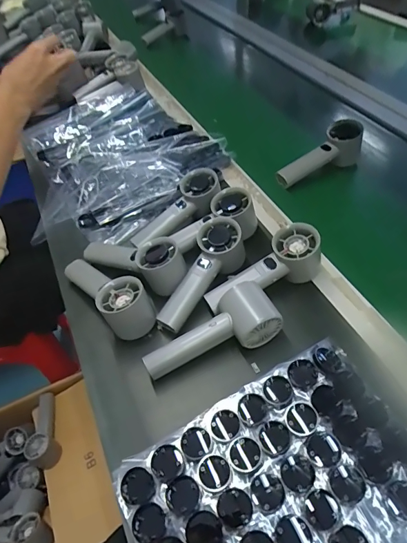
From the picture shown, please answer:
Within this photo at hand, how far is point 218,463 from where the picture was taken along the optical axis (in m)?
0.351

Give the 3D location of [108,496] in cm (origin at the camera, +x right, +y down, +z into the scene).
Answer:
(-18.7, 44.2, 76.0)

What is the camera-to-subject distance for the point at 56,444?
2.718 ft

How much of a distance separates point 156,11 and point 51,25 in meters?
0.531

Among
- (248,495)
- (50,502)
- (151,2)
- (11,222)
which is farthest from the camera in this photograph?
(151,2)

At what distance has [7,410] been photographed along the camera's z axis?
0.882 meters

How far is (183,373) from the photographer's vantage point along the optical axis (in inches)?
17.50

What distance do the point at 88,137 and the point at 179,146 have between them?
0.716 feet

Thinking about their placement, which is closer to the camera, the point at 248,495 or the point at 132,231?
the point at 248,495

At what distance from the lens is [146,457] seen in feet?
1.219

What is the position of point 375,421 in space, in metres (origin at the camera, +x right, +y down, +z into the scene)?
(0.161, 0.140, 0.362)

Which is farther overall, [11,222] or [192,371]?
[11,222]

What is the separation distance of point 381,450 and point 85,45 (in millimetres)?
1202

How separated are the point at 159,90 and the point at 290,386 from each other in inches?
33.87

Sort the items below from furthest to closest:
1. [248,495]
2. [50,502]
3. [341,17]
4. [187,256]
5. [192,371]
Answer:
[341,17], [50,502], [187,256], [192,371], [248,495]

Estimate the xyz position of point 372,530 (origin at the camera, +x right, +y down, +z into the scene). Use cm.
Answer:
(13.7, 21.0, 31.4)

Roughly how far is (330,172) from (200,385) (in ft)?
1.418

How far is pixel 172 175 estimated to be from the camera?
63.8 centimetres

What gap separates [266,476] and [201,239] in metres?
0.282

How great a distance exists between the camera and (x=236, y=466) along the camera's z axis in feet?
1.140

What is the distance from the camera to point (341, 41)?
1.323 m

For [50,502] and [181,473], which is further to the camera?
[50,502]

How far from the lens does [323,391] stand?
38.0 cm
